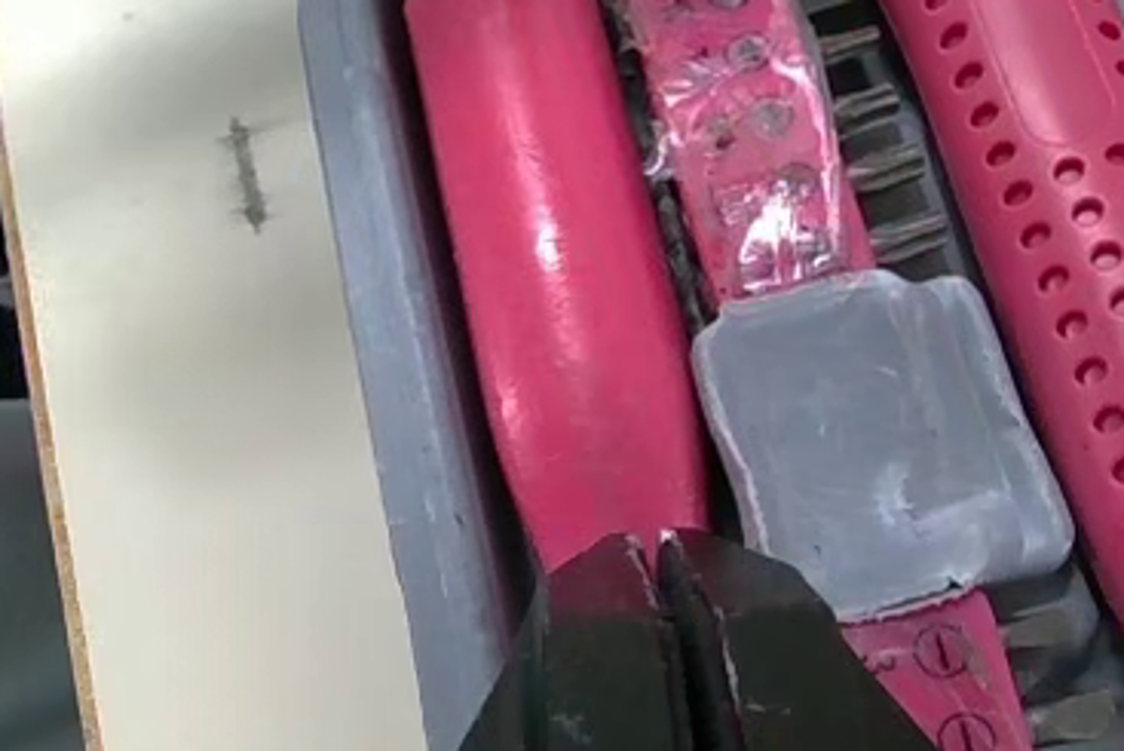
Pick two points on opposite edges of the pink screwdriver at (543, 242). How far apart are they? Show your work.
Real span ≈ 2.0 cm
Edges: (454, 263), (654, 217)
Span in the image = √((654 - 454)² + (263 - 217)²) = 205 px
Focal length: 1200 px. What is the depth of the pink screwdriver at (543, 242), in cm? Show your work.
Depth = focal length × real span / span in the image = 1200 × 2.0 / 205 = 11.7 cm
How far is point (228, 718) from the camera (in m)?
0.13
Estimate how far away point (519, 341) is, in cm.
11.3
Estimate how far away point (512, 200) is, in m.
0.12
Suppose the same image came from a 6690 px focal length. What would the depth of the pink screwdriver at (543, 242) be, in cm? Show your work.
Depth = focal length × real span / span in the image = 6690 × 2.0 / 205 = 65.3 cm
